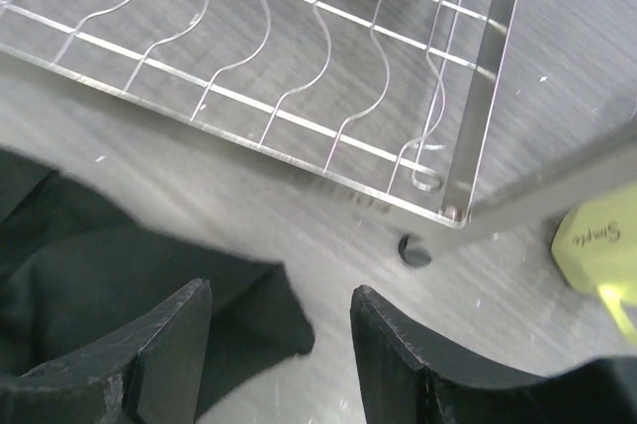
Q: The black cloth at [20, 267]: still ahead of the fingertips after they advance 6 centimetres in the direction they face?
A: No.
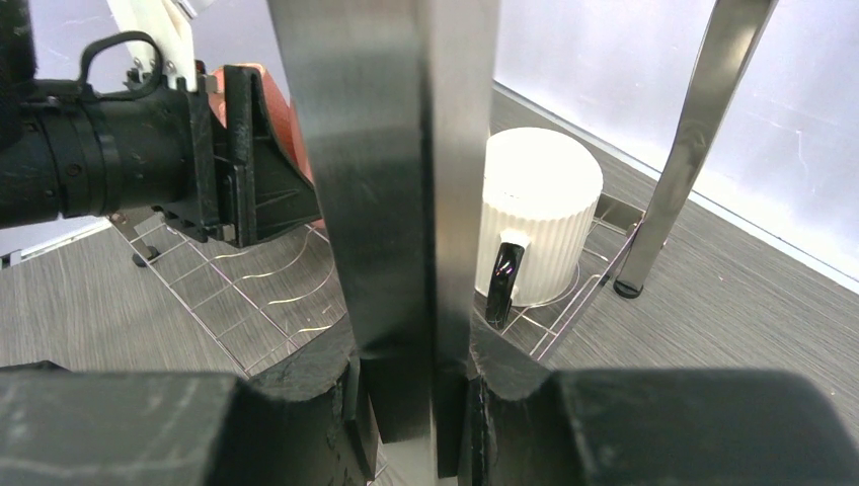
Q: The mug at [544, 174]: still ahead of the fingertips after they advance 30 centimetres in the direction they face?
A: No.
